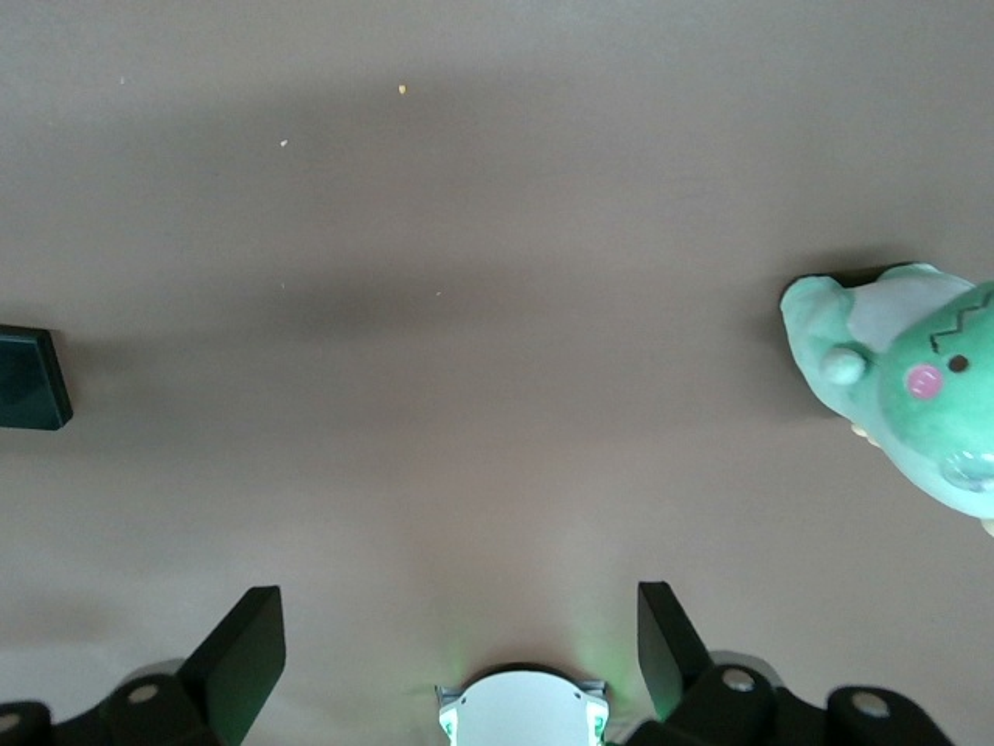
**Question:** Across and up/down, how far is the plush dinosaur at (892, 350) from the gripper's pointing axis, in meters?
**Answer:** right 0.219 m and up 0.055 m

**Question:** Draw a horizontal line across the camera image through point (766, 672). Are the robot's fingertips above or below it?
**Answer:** above

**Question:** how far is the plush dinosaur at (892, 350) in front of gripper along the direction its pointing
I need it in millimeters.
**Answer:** 155 mm

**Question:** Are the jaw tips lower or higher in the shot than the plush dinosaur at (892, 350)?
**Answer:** lower

